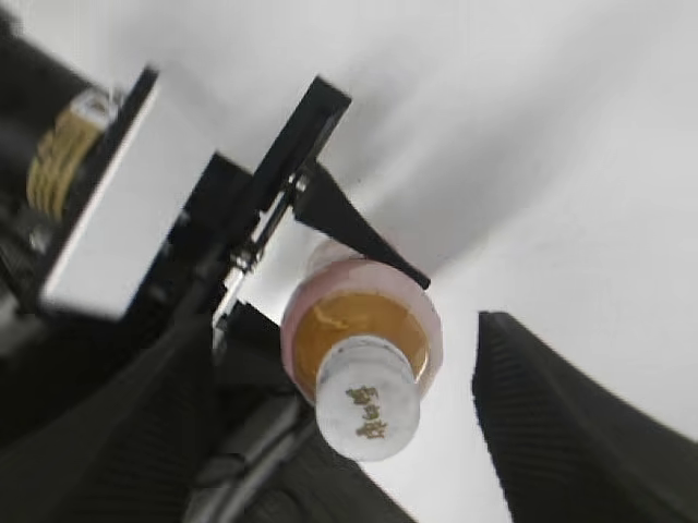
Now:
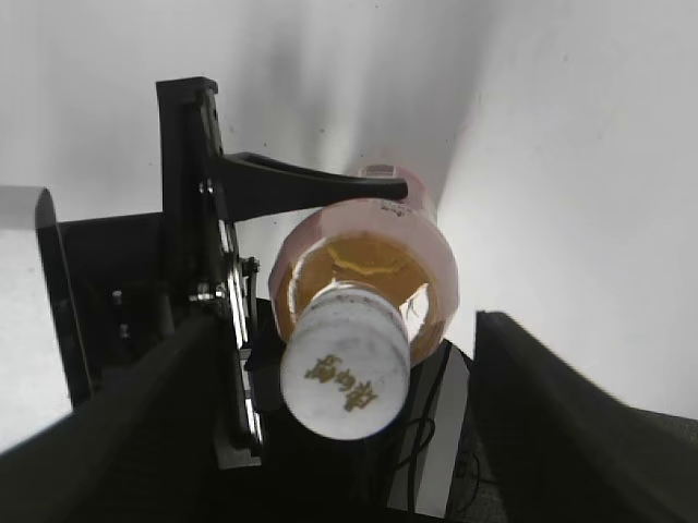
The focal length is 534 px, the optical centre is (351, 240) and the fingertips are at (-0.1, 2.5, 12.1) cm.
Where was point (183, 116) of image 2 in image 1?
[315, 115]
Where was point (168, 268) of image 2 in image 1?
[231, 224]
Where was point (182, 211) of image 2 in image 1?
[265, 188]
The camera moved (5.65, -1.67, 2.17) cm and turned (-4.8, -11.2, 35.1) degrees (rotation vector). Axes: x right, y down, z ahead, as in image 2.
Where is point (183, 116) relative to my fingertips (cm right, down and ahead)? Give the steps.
In image 1: (315, 115)
Lens distortion: small
Corrected for the turn = (315, 115) rotated by (4.8, 11.2, -35.1) degrees = (334, 84)
Parallax in x = 334 - 183 = 151 px
Pixels from centre = 334 - 351 = -17 px
Depth = (focal length · move right - pixels from centre · move ahead) / parallax = (534 · 5.65 - (-17) · 2.17) / 151 = (3017.1 - (-36.89)) / 151 = 3053.99 / 151 = 20.2 cm
Right of the camera = (x - centre x) · depth / focal length = (183 - 351) · 20.2 / 534 = -6.4 cm
Down from the camera = (y - centre y) · depth / focal length = (116 - 240) · 20.2 / 534 = -4.7 cm
Offset = (right, down, depth) - fingertips = (-6.4, -4.7, 20.2) - (-0.1, 2.5, 12.1) = (-6.3, -7.2, 8.1) cm
Between the fingers? no
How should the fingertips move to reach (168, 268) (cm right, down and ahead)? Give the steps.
In image 1: (231, 224)
Lens distortion: small
Corrected for the turn = (231, 224) rotated by (4.8, 11.2, -35.1) degrees = (330, 222)
Parallax in x = 330 - 168 = 162 px
Pixels from centre = 330 - 351 = -21 px
Depth = (focal length · move right - pixels from centre · move ahead) / parallax = (534 · 5.65 - (-21) · 2.17) / 162 = (3017.1 - (-45.57)) / 162 = 3062.67 / 162 = 18.9 cm
Right of the camera = (x - centre x) · depth / focal length = (168 - 351) · 18.9 / 534 = -6.5 cm
Down from the camera = (y - centre y) · depth / focal length = (268 - 240) · 18.9 / 534 = 1.0 cm
Offset = (right, down, depth) - fingertips = (-6.5, 1.0, 18.9) - (-0.1, 2.5, 12.1) = (-6.4, -1.5, 6.8) cm
Between the fingers? no
